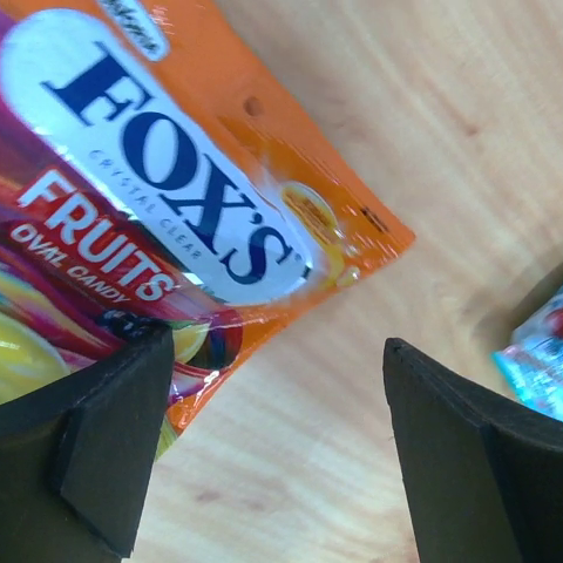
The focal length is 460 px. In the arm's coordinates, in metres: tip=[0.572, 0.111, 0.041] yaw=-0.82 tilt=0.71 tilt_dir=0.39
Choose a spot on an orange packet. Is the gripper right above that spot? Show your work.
Orange packet: pixel (151, 184)
Where the gripper would land: (260, 325)
Error right in the image ≈ -0.039 m
Error up in the image ≈ 0.050 m
Image right, in the arm's axes = (cos(yaw), sin(yaw)) = (cos(-0.82), sin(-0.82)) = (0.682, -0.731)
Image up, in the arm's axes = (-sin(yaw), cos(yaw)) = (0.731, 0.682)
Move = error right × image right + error up × image up = -0.039 × (0.682, -0.731) + 0.050 × (0.731, 0.682) = (0.010, 0.063) m
Goal = tip + move = (0.572, 0.111) + (0.010, 0.063) = (0.582, 0.174) m
Length of the move = √(0.010² + 0.063²) = 0.064 m
Lined up (within 0.02 m)? 0.064 ≥ 0.02, so no
